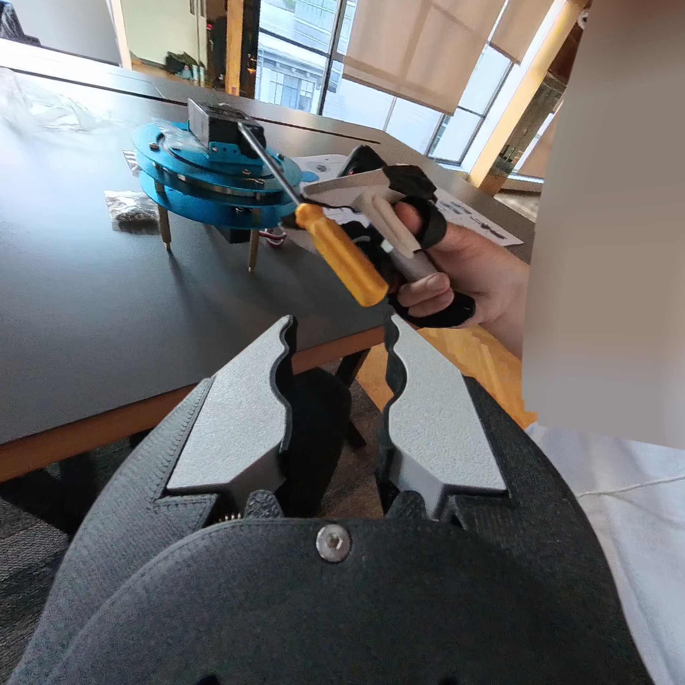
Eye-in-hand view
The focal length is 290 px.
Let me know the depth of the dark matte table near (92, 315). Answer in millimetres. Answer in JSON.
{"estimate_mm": 178}
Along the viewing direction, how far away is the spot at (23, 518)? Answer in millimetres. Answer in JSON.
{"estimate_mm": 871}
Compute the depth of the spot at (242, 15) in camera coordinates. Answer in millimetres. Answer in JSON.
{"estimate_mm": 2263}
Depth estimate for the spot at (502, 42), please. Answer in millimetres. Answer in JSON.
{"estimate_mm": 4231}
